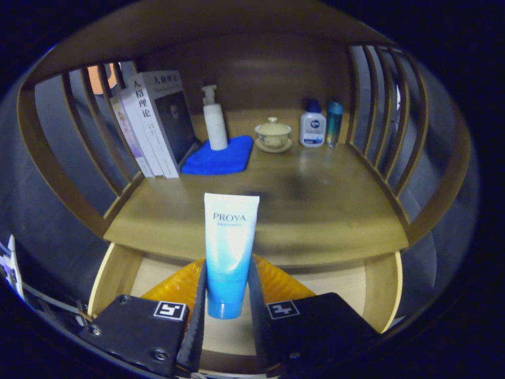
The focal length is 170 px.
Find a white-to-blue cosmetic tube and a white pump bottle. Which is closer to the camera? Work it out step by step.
White-to-blue cosmetic tube: pixel (228, 247), depth ≈ 12.4 cm
White pump bottle: pixel (214, 120), depth ≈ 36.4 cm
Depths: 12.4 < 36.4
Answer: white-to-blue cosmetic tube
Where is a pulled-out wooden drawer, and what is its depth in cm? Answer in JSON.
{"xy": [115, 273], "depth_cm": 24.9}
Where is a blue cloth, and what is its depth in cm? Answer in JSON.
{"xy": [220, 157], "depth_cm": 39.1}
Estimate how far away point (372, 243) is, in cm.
18.4
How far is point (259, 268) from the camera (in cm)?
12.0
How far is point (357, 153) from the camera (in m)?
0.34
